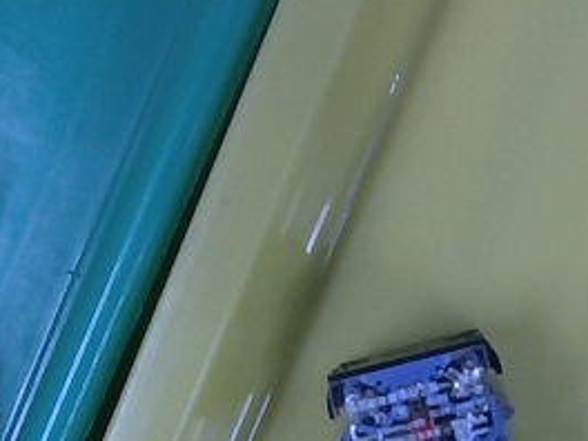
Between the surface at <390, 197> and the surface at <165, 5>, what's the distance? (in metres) roughly 0.062 m
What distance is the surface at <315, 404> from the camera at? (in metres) roughly 0.231 m
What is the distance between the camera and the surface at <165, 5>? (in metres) roughly 0.233 m
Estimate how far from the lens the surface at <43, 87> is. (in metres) roughly 0.237 m
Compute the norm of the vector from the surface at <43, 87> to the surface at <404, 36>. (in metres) roughly 0.079 m
